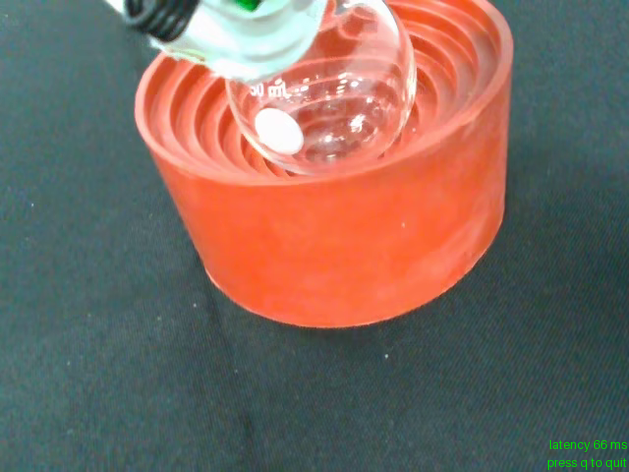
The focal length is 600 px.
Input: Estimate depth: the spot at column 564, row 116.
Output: 198mm
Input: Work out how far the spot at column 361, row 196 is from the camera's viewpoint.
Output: 125mm
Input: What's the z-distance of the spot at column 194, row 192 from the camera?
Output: 136mm
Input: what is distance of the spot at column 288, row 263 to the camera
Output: 140mm
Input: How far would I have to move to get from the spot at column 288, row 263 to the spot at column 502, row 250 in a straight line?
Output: 63mm
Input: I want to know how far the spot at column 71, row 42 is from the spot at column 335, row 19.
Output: 196mm
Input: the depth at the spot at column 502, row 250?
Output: 166mm
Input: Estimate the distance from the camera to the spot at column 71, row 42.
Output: 290mm
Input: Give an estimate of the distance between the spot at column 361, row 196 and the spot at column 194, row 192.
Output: 39mm
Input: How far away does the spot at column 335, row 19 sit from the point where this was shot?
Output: 142mm
